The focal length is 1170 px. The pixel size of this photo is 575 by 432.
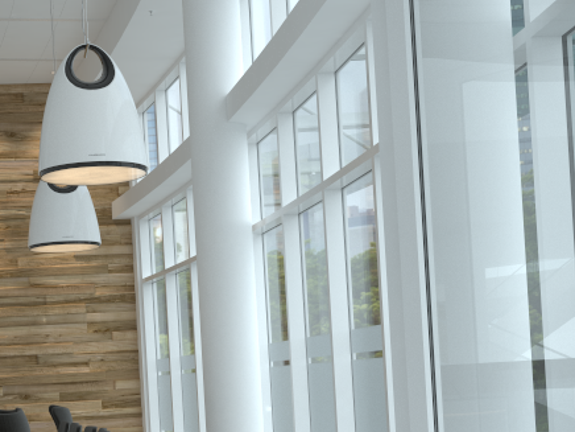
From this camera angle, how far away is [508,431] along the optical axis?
12.4 ft

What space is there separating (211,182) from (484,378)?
963 cm

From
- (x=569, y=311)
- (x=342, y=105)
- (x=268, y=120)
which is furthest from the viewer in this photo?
(x=268, y=120)

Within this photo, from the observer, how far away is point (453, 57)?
13.1ft

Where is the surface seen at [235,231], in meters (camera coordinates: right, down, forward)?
(-0.59, 0.18, 13.26)

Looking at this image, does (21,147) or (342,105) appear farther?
(21,147)

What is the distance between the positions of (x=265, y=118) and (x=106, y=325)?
26.2 ft

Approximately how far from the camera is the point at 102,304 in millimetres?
20158

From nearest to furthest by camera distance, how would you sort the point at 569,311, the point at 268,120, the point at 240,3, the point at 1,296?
the point at 569,311 → the point at 268,120 → the point at 240,3 → the point at 1,296

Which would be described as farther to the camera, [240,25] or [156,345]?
[156,345]

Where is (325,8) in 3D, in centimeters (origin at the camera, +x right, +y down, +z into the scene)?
(28, -162, 963)

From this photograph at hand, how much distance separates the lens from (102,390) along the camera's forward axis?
19.9m

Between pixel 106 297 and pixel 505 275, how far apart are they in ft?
55.3

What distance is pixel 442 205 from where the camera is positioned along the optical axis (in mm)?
3984

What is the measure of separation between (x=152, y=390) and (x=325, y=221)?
31.4ft

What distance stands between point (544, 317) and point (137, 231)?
55.3 feet

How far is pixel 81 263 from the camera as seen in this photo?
66.2 ft

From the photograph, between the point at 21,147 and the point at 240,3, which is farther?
the point at 21,147

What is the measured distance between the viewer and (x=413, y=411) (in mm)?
3944

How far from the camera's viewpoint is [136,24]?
1582cm

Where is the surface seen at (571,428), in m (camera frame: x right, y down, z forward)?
(0.86, 0.65, 3.64)

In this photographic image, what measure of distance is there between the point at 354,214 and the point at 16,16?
26.2 ft

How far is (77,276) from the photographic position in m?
20.1
